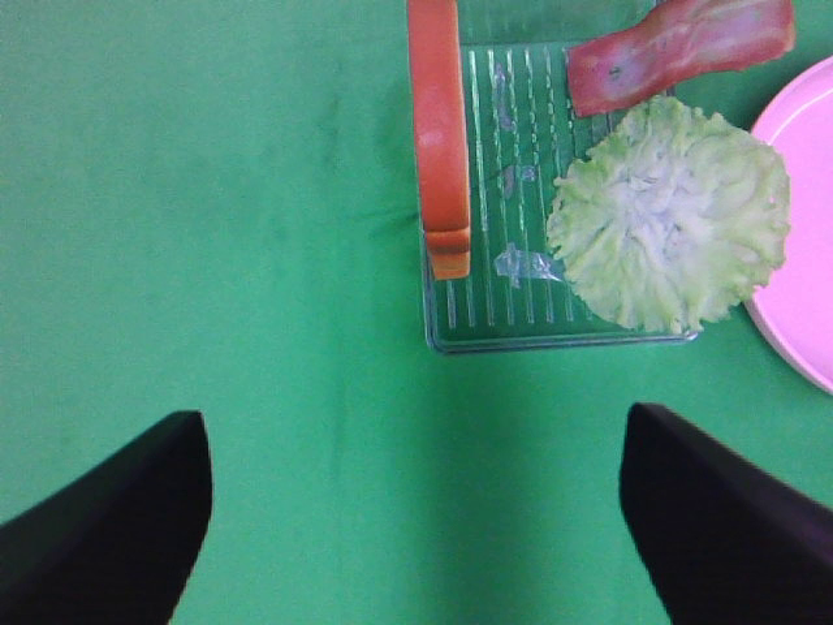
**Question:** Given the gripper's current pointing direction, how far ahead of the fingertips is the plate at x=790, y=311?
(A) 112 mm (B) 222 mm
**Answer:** B

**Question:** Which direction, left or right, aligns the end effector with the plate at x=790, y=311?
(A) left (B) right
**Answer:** B

